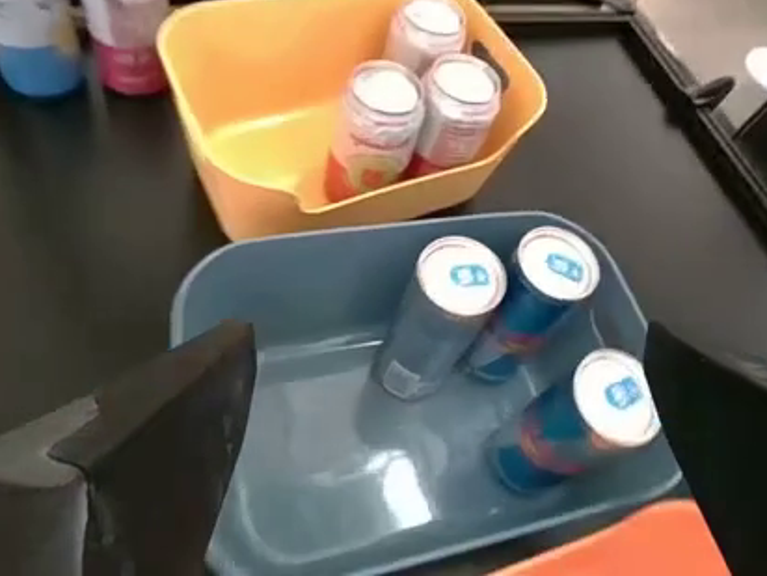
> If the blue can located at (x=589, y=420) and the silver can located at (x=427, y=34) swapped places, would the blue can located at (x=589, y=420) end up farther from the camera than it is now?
yes
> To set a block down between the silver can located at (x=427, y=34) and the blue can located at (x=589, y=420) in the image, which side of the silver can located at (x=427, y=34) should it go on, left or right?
right
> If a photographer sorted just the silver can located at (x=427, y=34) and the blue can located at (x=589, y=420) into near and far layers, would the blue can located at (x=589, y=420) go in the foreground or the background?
the foreground
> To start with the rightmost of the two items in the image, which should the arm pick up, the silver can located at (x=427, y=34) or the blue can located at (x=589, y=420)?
the blue can
